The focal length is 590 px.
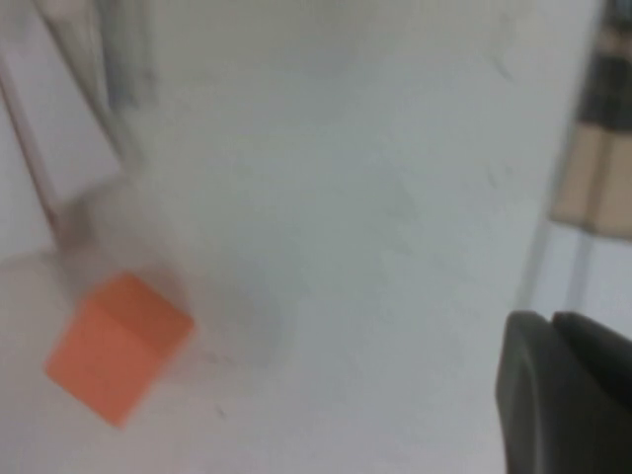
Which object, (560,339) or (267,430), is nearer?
(560,339)

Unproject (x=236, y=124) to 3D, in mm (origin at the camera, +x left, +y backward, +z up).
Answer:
(28, -233, 46)

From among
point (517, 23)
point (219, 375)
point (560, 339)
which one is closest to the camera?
point (560, 339)

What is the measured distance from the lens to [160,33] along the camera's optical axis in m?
0.229

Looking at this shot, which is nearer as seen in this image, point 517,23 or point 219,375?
point 517,23

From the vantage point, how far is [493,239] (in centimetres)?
22.9

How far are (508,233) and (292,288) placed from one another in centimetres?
8.7

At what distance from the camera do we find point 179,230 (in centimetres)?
24.6

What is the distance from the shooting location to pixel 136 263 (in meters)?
0.253

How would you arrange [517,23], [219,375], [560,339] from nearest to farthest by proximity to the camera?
1. [560,339]
2. [517,23]
3. [219,375]

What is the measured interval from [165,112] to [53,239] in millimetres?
72

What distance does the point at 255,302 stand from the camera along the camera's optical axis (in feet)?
0.816

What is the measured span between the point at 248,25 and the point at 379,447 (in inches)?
7.07

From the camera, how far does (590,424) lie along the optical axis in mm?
75

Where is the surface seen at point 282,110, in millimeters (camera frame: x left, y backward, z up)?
(10, -229, 51)

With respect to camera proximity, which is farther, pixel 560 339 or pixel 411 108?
pixel 411 108

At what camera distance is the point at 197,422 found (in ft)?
0.873

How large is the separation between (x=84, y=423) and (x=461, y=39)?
229 mm

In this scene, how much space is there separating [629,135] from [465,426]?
128 millimetres

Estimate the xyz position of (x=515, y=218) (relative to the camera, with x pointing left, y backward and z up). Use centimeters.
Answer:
(-7.8, -22.6, 0.9)

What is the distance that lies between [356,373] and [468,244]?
71 mm

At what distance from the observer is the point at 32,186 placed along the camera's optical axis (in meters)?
0.244

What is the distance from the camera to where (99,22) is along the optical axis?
23.1cm
